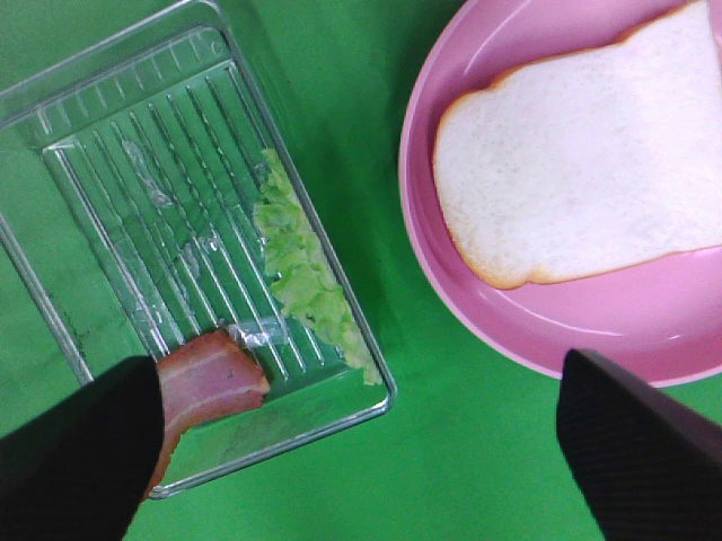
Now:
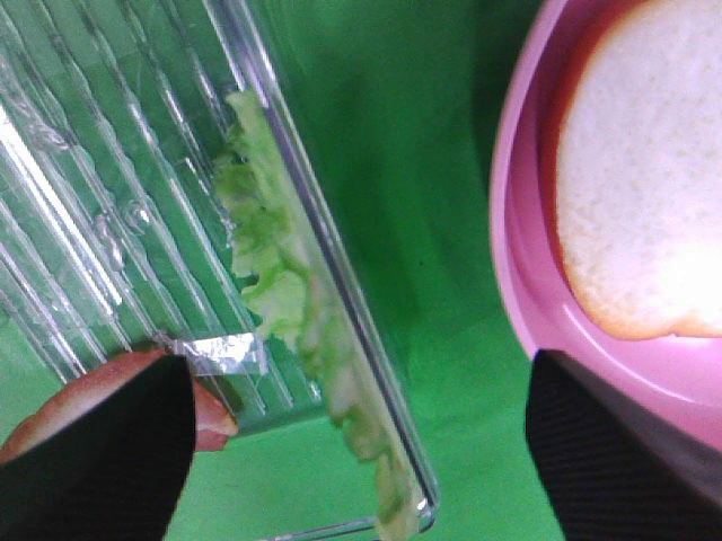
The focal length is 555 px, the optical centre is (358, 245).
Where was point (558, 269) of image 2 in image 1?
[453, 248]
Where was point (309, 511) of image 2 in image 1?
[323, 463]
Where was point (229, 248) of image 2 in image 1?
[263, 258]
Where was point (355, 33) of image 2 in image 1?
[328, 128]
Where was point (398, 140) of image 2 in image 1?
[357, 184]
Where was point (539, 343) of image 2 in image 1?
[446, 291]
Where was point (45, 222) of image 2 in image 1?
[154, 251]
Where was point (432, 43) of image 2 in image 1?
[369, 130]
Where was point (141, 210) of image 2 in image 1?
[211, 240]
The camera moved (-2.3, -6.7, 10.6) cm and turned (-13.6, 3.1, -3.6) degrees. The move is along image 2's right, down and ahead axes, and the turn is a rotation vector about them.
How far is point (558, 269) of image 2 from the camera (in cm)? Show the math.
In image 1: (453, 248)
Lens distortion: small
Corrected for the turn = (453, 248) rotated by (13.6, -3.1, 3.6) degrees = (428, 120)
Parallax in y = 120 − 269 = -149 px
Pixels from centre = 120 − 245 = -125 px
Depth = (focal length × move down − pixels from centre × move ahead) ÷ parallax = (555 × (-6.7) − (-125) × 10.6) ÷ (-149) = (-3718.5 − (-1325)) ÷ (-149) = -2393.5 ÷ (-149) = 16.1 cm
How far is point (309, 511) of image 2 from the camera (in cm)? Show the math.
In image 1: (323, 463)
Lens distortion: small
Corrected for the turn = (323, 463) rotated by (13.6, -3.1, 3.6) degrees = (287, 319)
Parallax in y = 319 − 511 = -192 px
Pixels from centre = 319 − 245 = 74 px
Depth = (focal length × move down − pixels from centre × move ahead) ÷ parallax = (555 × (-6.7) − 74 × 10.6) ÷ (-192) = (-3718.5 − 784.4) ÷ (-192) = -4502.9 ÷ (-192) = 23.5 cm
